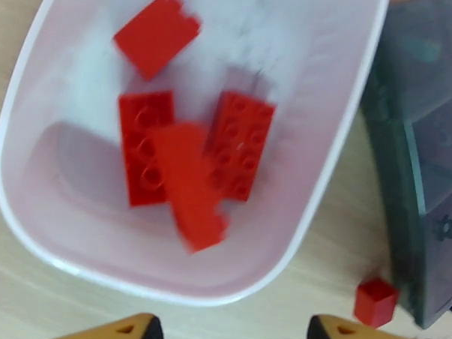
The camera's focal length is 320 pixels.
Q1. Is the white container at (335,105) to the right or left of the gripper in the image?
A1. Right.

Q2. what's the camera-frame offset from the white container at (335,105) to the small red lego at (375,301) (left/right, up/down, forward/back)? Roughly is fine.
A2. Right: 0.07 metres, then down: 0.15 metres, then forward: 0.08 metres.

